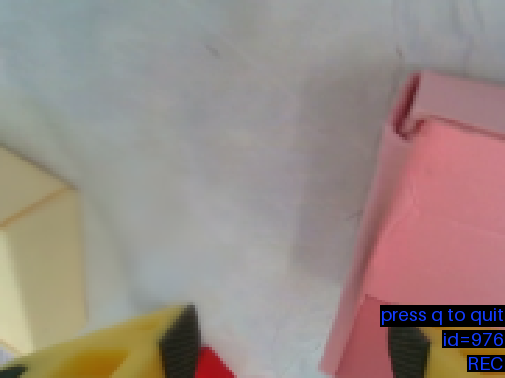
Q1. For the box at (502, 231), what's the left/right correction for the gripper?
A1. 72 mm right

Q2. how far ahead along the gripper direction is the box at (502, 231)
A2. 37 mm

